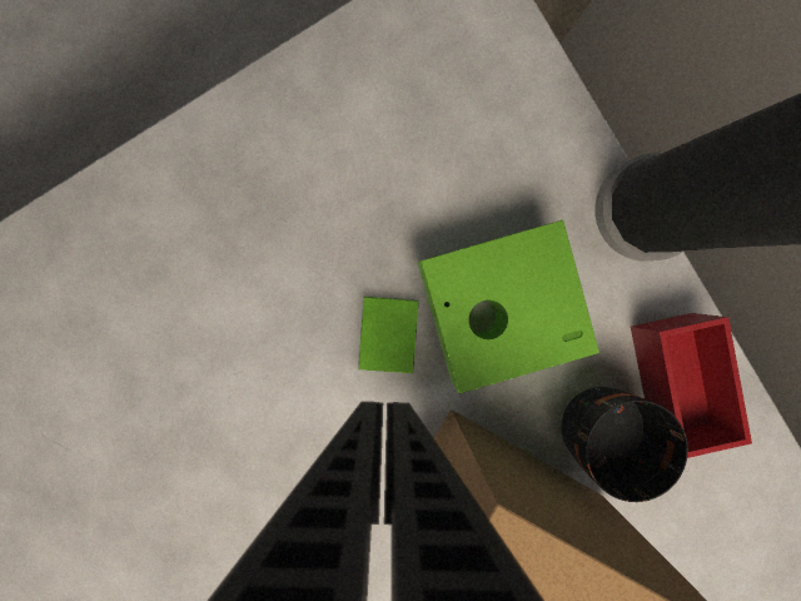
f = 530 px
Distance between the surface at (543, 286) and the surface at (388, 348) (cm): 13.9
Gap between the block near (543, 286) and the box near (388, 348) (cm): 0.8
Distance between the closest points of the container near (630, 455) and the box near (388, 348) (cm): 13.7
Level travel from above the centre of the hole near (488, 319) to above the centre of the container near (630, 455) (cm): 14.8
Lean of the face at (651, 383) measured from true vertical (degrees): 0
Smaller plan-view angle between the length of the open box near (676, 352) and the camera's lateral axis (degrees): 78
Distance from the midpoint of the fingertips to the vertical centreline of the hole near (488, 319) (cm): 8.0
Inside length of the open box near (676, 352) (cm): 9.5
